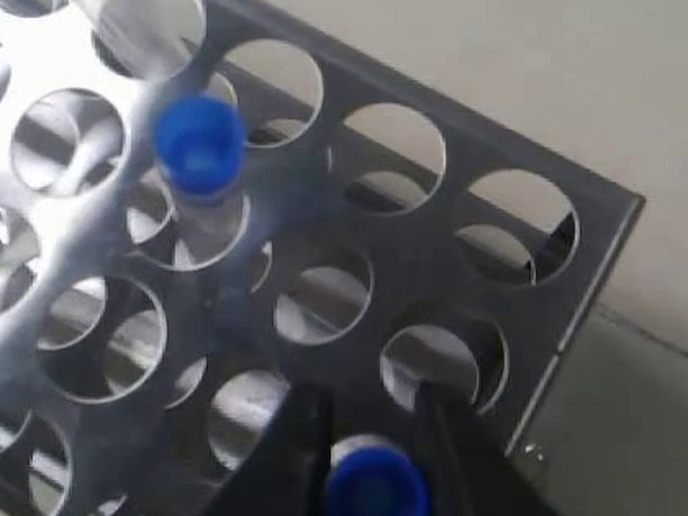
[request] Ranking pixel (629, 261) and pixel (185, 274) by distance from the camera, which comes out farther? Format: JSON
[reply] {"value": "pixel (629, 261)"}
[request] How far back from the lens is pixel (371, 120) in centimetres? A rough figure will do. Format: JSON
[reply] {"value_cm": 24}
[request] Between pixel (543, 272) and pixel (656, 506), which is at greater depth? Format: JSON
[reply] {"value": "pixel (656, 506)"}
[request] Depth estimate for pixel (254, 266), please. Use centimetres. A rough figure will do. Format: JSON
[reply] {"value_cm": 14}
[request] Along the viewing direction, how far away is pixel (282, 146) in centimetres? A rough figure will do. Format: JSON
[reply] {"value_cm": 15}
[request] Estimate the distance that separates pixel (282, 146) and pixel (185, 274). Use centimetres. A rough figure will do. Format: JSON
[reply] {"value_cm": 3}
[request] Estimate the true distance between pixel (629, 261) and pixel (543, 272). Use centimetres. A rough figure will do. Format: JSON
[reply] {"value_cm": 10}
